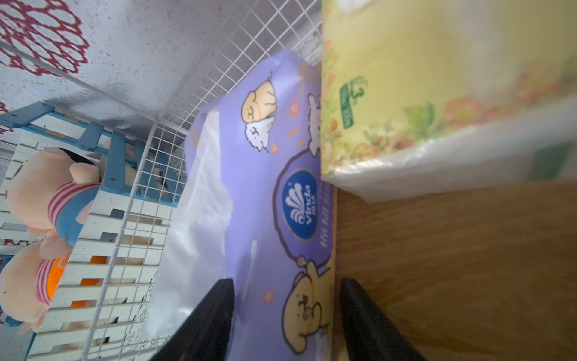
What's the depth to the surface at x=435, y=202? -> about 0.088 metres
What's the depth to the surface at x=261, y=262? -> about 0.080 metres
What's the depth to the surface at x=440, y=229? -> about 0.084 metres
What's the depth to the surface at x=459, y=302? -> about 0.075 metres
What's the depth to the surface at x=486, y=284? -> about 0.071 metres
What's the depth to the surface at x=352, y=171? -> about 0.067 metres
